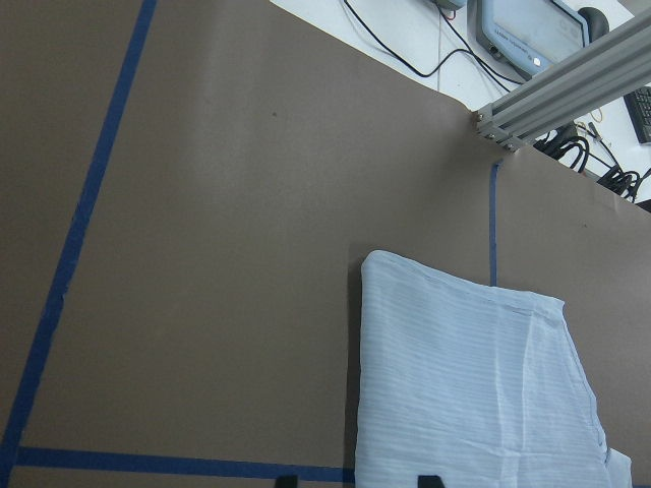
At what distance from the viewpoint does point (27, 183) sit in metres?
0.301

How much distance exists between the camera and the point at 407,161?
19.22 inches

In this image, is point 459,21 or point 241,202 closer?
point 241,202

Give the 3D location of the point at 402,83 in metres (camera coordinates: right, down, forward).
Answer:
(0.083, -0.177, 0.514)

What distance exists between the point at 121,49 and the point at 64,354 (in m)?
0.226

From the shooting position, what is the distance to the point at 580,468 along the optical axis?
1.658 ft

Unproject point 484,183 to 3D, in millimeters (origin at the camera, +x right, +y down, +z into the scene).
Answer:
(183, -73, 546)

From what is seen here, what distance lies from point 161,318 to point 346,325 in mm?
152

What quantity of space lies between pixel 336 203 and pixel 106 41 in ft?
0.724

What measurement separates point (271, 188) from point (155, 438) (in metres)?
0.205

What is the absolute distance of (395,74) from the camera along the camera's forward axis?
512mm

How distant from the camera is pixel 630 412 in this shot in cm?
58.5

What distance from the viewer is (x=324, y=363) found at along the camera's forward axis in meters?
0.380

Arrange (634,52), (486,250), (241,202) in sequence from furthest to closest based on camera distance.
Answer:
(486,250), (634,52), (241,202)

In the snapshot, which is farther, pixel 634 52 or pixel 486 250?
pixel 486 250

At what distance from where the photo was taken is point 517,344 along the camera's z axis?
504 millimetres

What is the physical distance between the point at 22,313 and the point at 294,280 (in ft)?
0.613

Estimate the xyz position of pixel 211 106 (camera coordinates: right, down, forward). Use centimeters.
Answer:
(-9.3, -11.4, 38.5)

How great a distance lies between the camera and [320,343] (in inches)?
15.07

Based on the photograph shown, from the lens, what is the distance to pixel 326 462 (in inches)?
14.13

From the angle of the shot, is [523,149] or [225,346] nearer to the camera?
[225,346]

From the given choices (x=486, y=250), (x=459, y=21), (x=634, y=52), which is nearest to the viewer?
(x=634, y=52)

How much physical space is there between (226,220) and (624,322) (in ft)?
1.825
